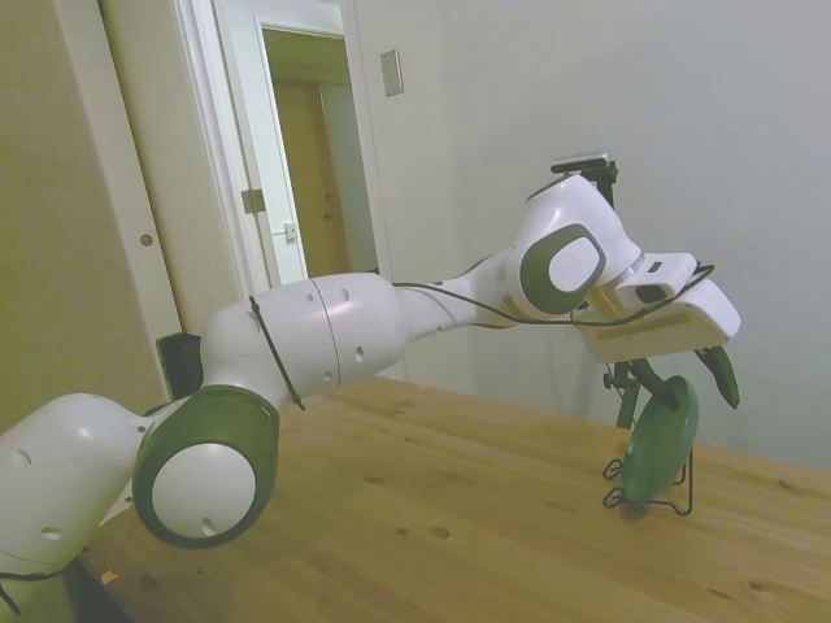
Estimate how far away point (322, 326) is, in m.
0.446
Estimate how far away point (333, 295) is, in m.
0.457
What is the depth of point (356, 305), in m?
0.458
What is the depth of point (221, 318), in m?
0.440
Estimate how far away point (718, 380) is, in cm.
60.0
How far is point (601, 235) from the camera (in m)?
0.574
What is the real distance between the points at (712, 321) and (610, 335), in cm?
13.9
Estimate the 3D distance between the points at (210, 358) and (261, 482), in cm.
11.5
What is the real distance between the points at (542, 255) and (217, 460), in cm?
36.3
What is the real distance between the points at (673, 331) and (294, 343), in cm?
43.2
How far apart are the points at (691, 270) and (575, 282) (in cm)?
13.1
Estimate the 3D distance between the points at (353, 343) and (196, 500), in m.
0.173
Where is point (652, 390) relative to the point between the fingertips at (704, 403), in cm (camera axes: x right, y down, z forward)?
-5.1, -1.1, 3.4
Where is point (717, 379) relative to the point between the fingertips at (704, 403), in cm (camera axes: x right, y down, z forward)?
-1.3, -3.7, -5.0
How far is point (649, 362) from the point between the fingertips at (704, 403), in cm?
8.0
